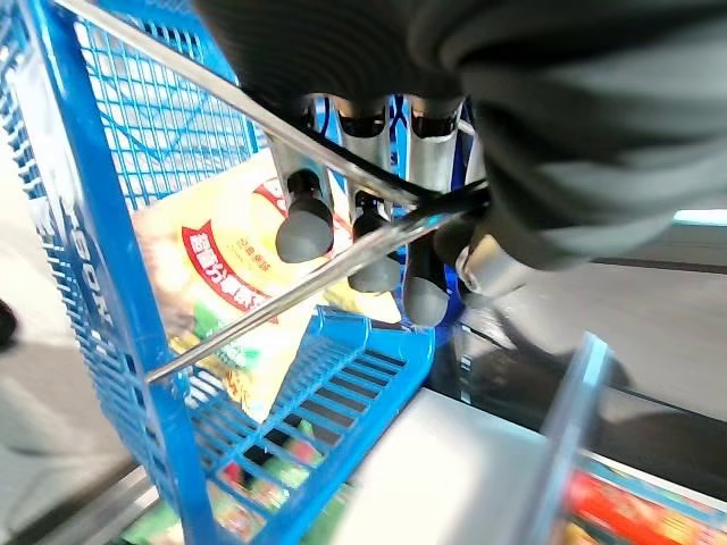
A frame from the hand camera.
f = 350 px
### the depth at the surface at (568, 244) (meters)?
0.071 meters.

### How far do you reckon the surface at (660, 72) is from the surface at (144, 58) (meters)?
0.436 meters.

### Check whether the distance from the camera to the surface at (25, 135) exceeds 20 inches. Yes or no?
No.

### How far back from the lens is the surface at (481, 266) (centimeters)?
9.5 centimeters.

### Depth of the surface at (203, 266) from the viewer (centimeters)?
27.7 centimeters.

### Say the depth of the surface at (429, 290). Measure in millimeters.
129 millimeters.

